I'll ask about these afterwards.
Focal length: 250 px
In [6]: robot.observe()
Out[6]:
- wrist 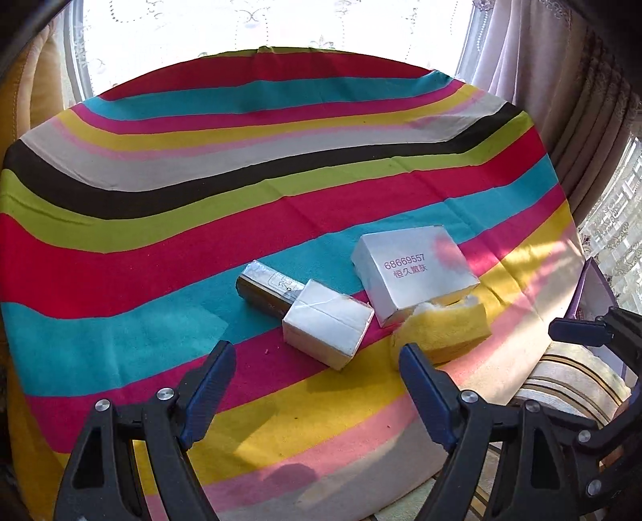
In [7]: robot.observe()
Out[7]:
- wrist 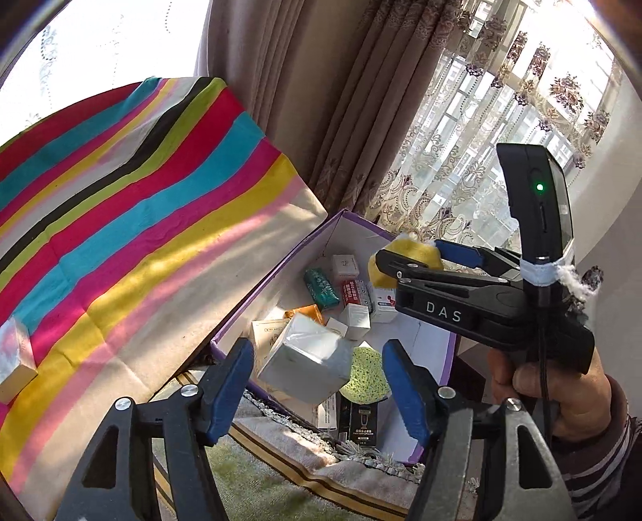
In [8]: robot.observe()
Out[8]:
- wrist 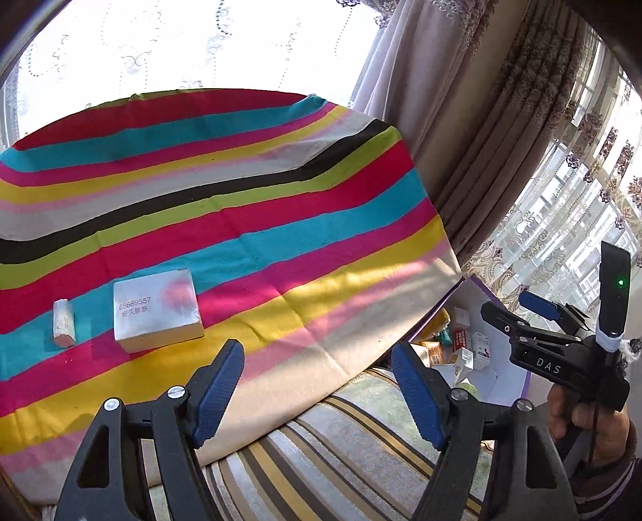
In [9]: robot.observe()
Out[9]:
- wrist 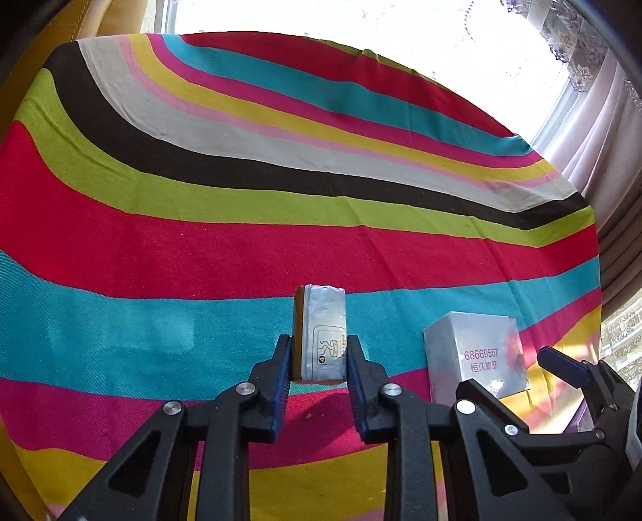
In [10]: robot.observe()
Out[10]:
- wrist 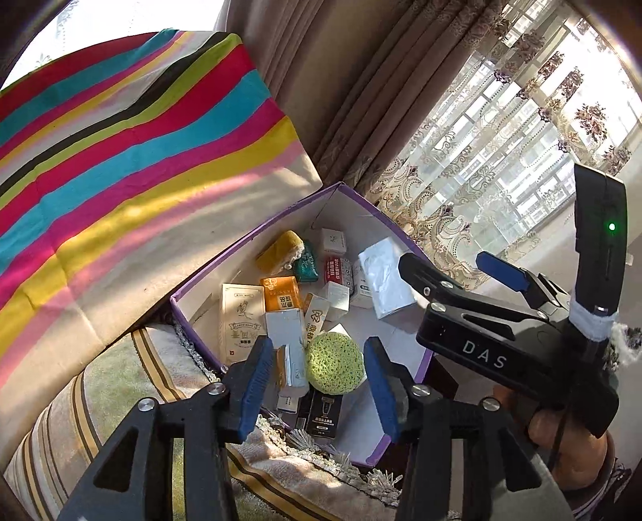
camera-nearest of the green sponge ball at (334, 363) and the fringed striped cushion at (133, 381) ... The fringed striped cushion.
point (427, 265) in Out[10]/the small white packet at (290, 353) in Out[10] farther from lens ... The small white packet at (290, 353) in Out[10].
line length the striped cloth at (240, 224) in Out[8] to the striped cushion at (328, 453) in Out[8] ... 30.3 cm.
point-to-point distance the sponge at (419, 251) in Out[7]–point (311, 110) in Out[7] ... 82.6 cm.
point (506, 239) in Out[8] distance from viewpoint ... 89.1 cm.
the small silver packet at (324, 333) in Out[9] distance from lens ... 10.6 cm.
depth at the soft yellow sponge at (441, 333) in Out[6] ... 12.8 cm.
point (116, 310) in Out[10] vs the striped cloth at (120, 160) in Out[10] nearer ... Point (116, 310) in Out[10].
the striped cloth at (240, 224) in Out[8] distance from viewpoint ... 33.8 cm.
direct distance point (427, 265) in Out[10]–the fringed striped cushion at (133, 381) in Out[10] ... 19.8 cm.
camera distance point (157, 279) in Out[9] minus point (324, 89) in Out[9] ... -17.4 cm.
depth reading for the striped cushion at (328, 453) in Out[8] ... 14.7 cm.
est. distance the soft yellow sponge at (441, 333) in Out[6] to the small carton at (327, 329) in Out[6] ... 6.7 cm.
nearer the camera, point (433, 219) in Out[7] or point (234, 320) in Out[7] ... Point (234, 320) in Out[7].
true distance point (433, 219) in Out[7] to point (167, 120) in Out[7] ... 101.4 cm.
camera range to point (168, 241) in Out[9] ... 15.7 cm.
